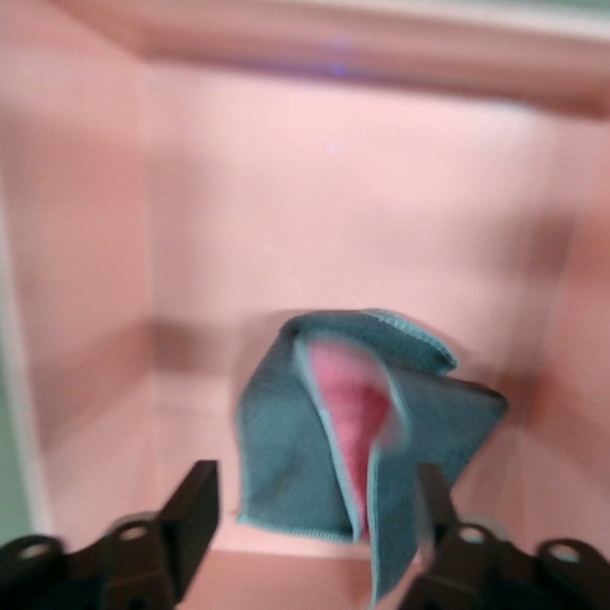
Say how far the tool tip is from the small soft cloth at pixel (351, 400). Answer in a sentence.
From the end effector fingertips to the small soft cloth it is 0.087 m.
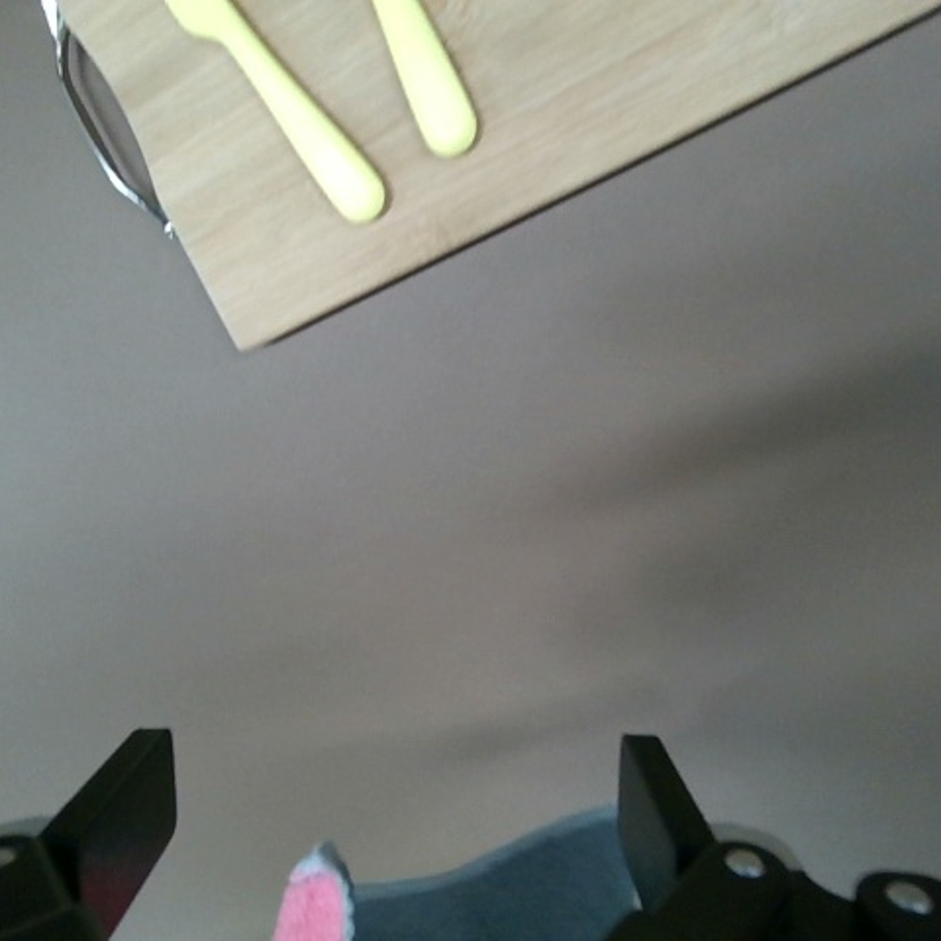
Say how far the tool tip is from the small soft cloth at pixel (555, 883). Answer in a sentence.
From the end effector fingertips to the small soft cloth at pixel (555, 883) it is 0.074 m.
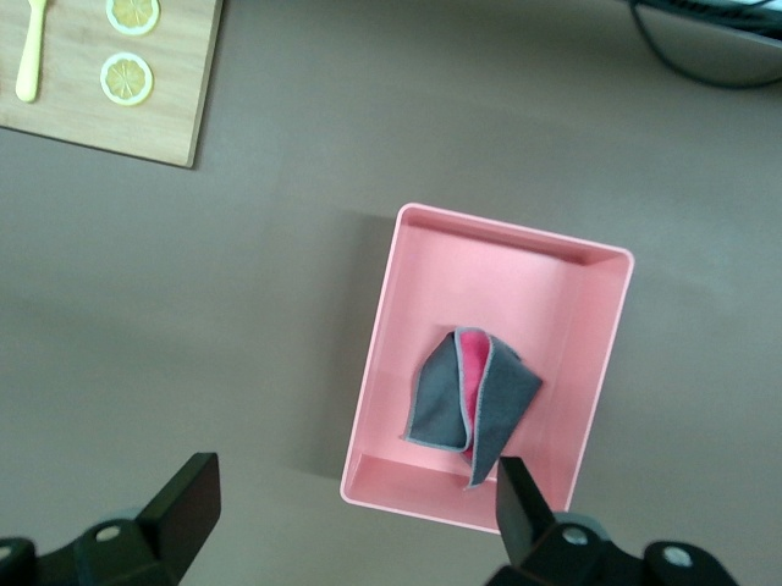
Say how far the tool tip is from the pink fabric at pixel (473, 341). Answer in a sentence.
From the end effector fingertips to the pink fabric it is 0.409 m.
